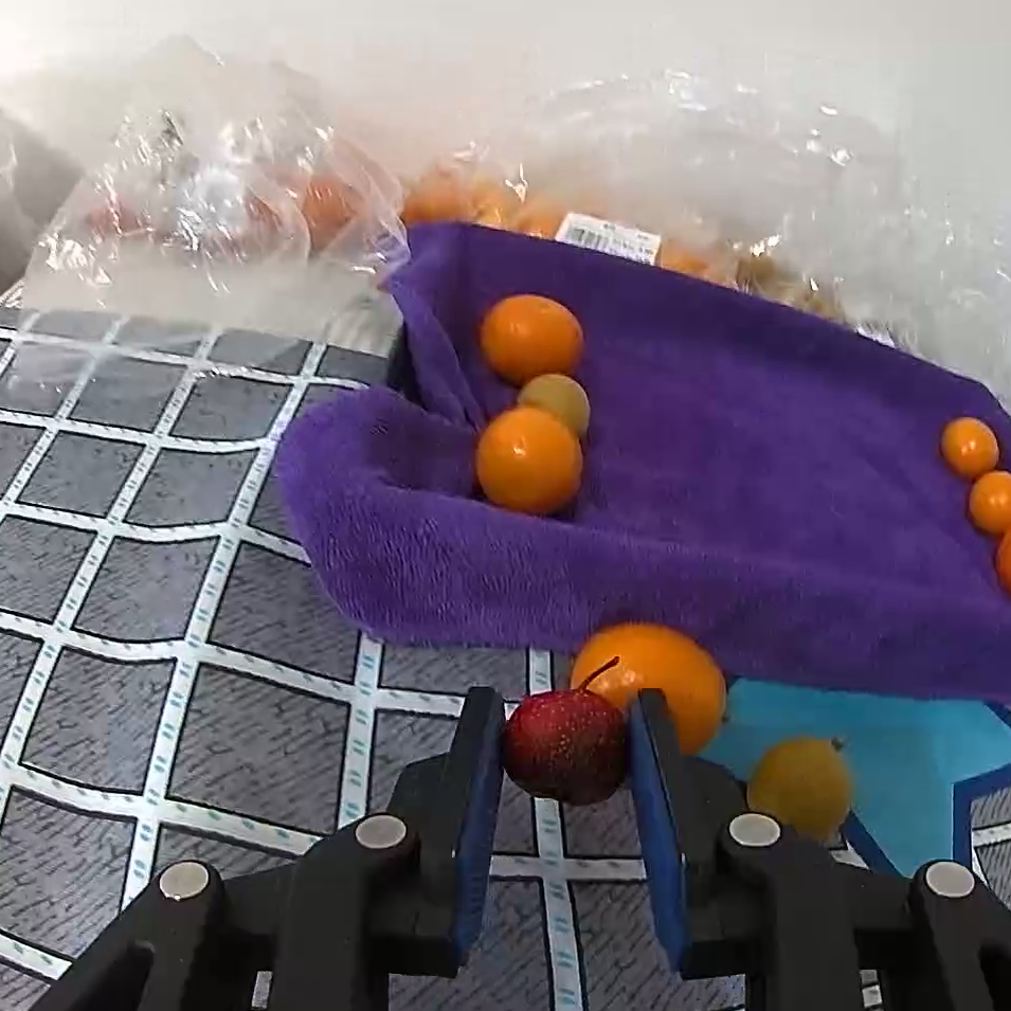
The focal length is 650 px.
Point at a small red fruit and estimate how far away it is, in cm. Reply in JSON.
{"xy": [564, 745], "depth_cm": 10.8}
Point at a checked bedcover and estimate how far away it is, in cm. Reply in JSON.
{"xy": [46, 655], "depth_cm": 12.0}
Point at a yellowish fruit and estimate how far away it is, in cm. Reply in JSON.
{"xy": [799, 788], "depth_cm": 13.0}
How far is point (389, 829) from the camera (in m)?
0.08
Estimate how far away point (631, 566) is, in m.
0.14
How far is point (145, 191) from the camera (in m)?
0.21
